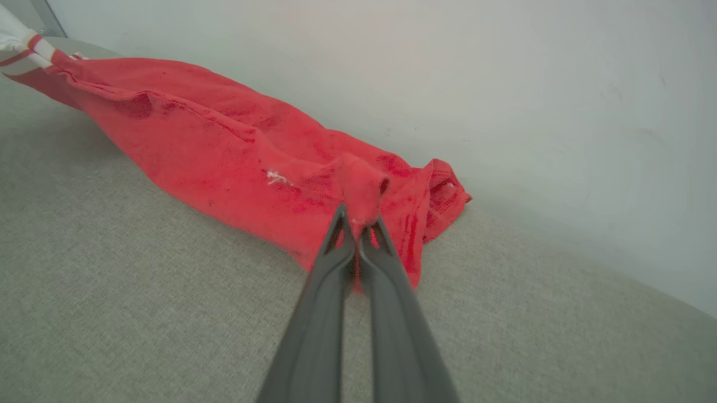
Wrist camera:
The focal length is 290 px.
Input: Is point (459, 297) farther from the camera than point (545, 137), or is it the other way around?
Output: point (545, 137)
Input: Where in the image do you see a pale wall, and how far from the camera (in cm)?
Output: (449, 57), 33.0 centimetres
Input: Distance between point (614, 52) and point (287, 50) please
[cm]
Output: 39.6 centimetres
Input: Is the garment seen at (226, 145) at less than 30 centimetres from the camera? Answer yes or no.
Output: yes
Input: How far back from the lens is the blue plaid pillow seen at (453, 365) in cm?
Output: not visible
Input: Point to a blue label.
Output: not in the image
